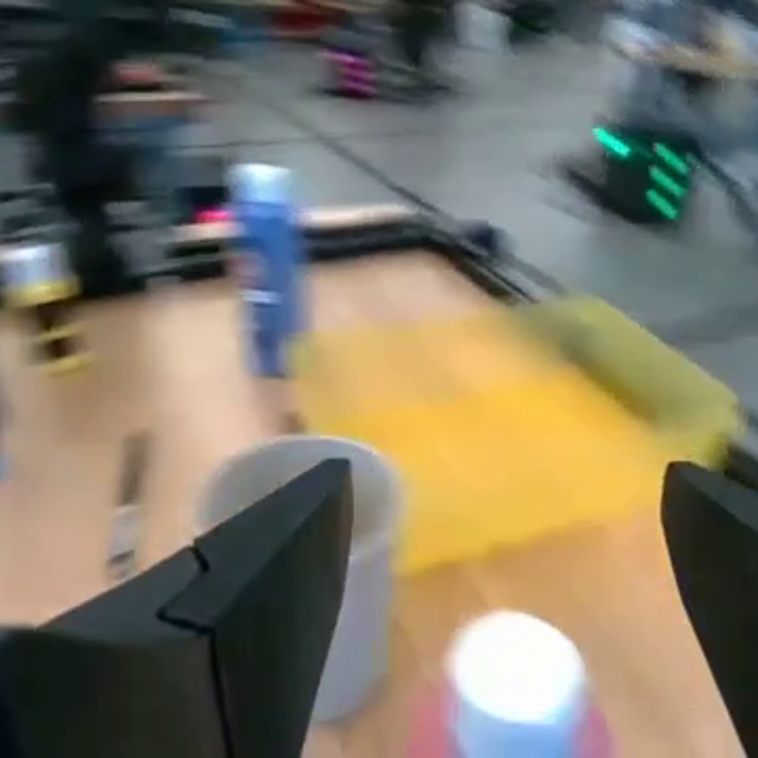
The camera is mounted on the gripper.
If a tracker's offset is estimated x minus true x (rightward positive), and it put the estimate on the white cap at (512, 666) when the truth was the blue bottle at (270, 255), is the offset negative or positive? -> positive
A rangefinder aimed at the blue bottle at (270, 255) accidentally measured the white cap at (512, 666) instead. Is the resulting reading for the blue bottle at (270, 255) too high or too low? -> too low
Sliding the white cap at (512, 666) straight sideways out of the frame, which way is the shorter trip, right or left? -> right
